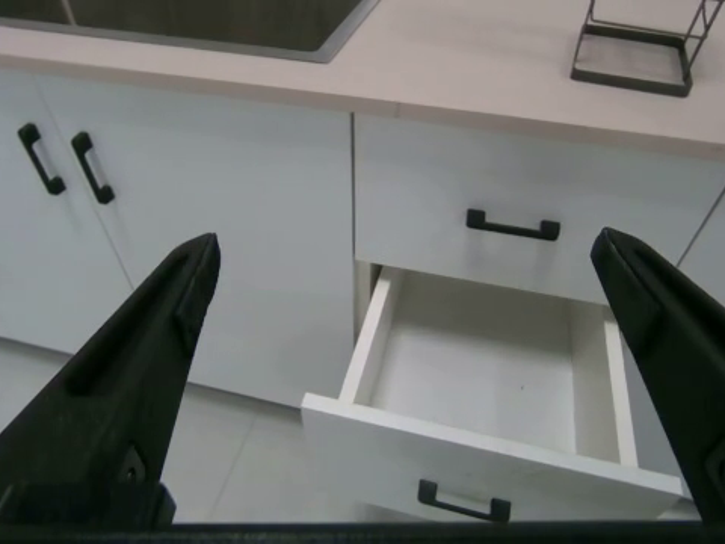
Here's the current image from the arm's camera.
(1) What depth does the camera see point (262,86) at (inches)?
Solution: Approx. 19.9 inches.
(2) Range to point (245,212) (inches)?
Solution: Approx. 25.5 inches.
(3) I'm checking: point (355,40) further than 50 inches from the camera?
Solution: No.
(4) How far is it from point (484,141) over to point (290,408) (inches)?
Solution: Approx. 30.0 inches.
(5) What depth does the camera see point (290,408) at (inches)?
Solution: Approx. 41.9 inches.
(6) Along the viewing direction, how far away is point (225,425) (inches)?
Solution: Approx. 41.0 inches.
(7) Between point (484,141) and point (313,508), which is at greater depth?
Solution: Point (313,508).
